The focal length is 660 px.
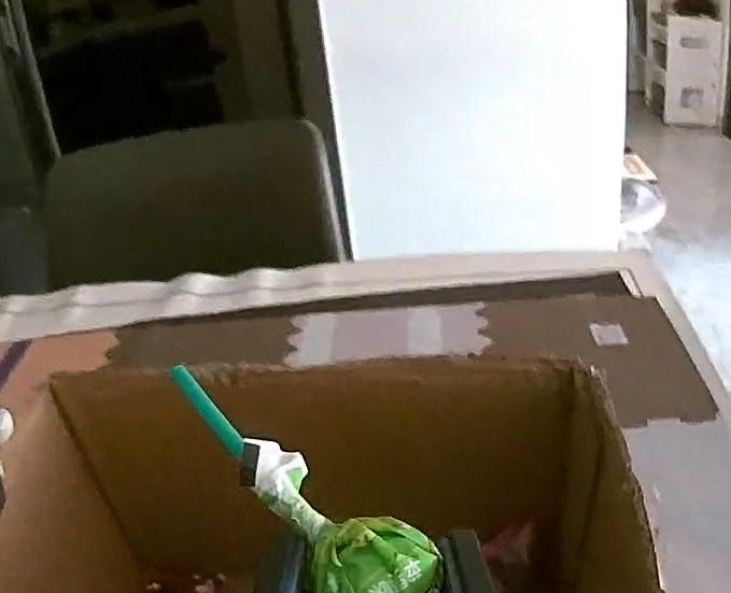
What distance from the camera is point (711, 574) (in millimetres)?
307

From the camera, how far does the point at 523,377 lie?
0.807 ft

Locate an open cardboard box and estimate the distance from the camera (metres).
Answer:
[621,493], 0.194 metres

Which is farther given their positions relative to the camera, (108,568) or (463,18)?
(463,18)

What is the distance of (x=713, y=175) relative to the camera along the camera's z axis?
2.650 metres

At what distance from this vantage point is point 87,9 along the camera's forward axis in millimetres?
2956

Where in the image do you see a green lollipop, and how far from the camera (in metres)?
(376,579), 0.098 metres

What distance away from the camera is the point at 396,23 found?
1230 mm

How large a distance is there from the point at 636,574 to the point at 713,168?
9.977ft

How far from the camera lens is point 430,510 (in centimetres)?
28.7

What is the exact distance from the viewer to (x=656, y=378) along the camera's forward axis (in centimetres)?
45.4

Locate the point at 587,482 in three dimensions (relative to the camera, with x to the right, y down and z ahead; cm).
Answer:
(8.7, 7.1, 24.1)

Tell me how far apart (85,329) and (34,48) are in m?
1.187

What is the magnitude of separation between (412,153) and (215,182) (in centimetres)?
69.8

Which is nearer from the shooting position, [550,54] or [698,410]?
[698,410]

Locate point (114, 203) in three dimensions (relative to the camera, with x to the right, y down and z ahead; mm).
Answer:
(-302, -117, 760)

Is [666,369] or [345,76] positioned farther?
[345,76]

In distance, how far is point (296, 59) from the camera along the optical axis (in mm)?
1281

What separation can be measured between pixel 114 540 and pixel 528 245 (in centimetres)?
128.0
